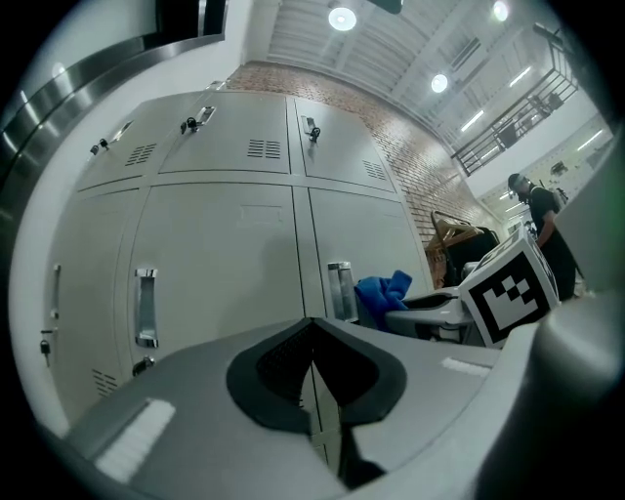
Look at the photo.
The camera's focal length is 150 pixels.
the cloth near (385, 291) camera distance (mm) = 198
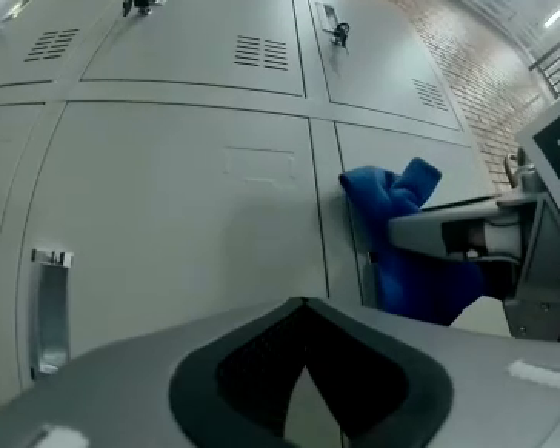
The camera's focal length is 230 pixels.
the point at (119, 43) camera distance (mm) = 204
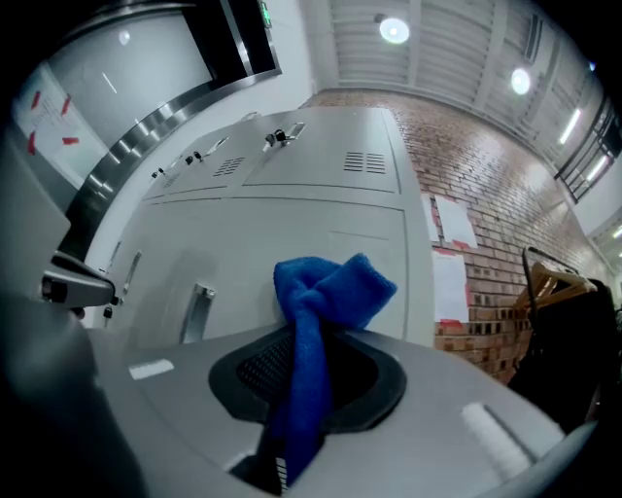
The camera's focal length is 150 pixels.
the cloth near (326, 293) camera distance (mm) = 98
